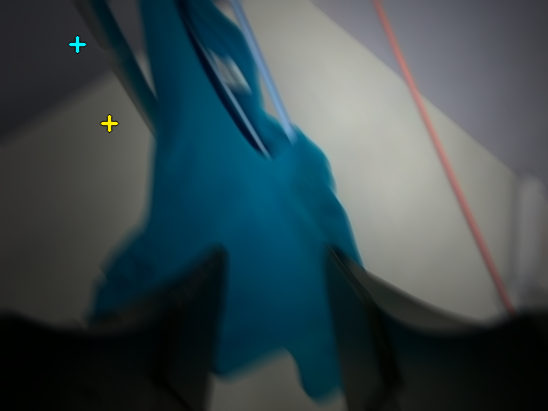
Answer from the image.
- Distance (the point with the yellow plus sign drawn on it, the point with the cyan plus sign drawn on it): 0.14 meters
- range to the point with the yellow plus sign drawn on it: 0.54 meters
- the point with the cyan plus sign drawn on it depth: 0.54 meters
